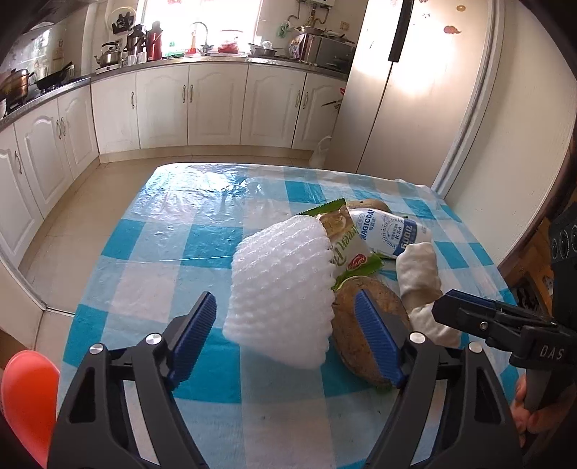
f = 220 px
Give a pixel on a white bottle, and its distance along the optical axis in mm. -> (390,231), 188 mm
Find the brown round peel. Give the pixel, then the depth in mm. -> (348,329), 145 mm
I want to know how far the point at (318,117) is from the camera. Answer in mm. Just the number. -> 1490
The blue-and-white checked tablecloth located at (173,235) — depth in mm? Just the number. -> 206
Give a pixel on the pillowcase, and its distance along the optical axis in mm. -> Can't see any pillowcase
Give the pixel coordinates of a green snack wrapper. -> (346,238)
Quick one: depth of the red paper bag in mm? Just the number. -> Not in frame
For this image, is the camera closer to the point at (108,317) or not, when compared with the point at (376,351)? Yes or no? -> No
